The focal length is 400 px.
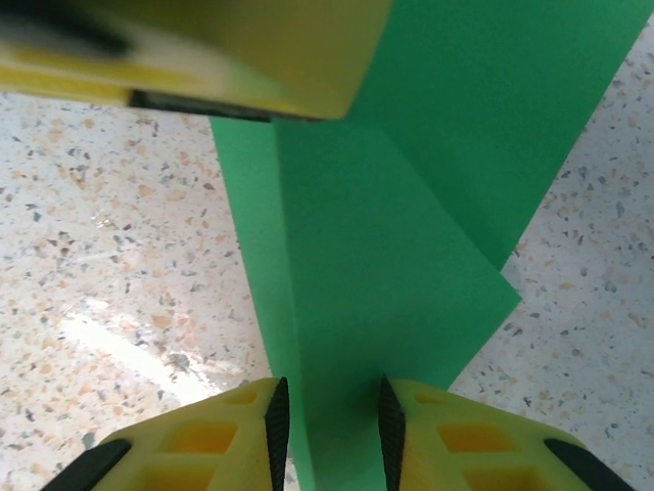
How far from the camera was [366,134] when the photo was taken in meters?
0.10

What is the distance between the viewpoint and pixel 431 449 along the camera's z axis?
0.200 feet

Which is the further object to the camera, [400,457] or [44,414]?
[44,414]

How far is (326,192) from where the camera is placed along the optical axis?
0.10 meters

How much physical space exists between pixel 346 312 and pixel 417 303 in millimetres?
19

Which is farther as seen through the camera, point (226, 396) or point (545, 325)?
point (545, 325)

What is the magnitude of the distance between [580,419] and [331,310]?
0.08 meters

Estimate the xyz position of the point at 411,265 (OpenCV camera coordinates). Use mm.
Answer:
(21, 4, 104)

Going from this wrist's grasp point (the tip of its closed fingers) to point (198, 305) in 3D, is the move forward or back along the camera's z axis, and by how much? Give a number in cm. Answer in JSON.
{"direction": "forward", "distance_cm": 2.3}

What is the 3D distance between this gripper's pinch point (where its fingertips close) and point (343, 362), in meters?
0.01

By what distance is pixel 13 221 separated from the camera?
117 mm

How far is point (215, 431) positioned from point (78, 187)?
0.09 meters

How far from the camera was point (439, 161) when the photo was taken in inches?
4.34

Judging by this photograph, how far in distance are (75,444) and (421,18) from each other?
0.15 m

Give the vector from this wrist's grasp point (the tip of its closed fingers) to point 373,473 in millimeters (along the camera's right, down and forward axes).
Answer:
(11, 26, 15)

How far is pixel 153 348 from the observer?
116 mm

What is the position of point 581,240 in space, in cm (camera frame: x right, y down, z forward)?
(7.4, -0.3, 11.5)

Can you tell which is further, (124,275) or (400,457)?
(124,275)

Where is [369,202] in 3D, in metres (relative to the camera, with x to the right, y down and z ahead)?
(0.010, -0.012, 0.101)

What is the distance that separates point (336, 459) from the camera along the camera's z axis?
107 mm

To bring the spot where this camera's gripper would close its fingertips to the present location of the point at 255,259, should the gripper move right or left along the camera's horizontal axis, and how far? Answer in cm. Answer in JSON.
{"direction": "left", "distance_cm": 2.2}

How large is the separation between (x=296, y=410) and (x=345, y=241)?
0.05m

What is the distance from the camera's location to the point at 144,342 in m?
0.12

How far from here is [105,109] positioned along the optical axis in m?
0.12

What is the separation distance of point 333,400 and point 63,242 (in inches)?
3.55
